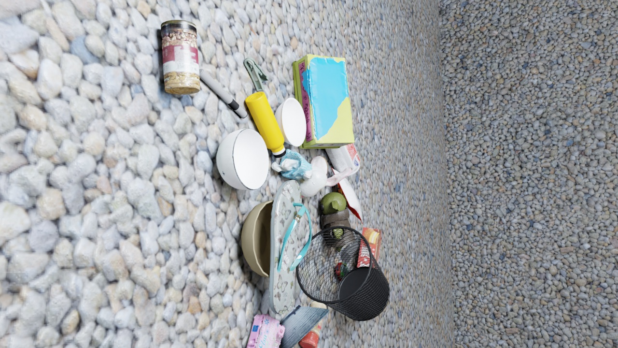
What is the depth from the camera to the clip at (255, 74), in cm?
92.9
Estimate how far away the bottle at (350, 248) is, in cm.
130.7
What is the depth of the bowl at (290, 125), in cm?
101.0
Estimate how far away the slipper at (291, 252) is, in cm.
86.9
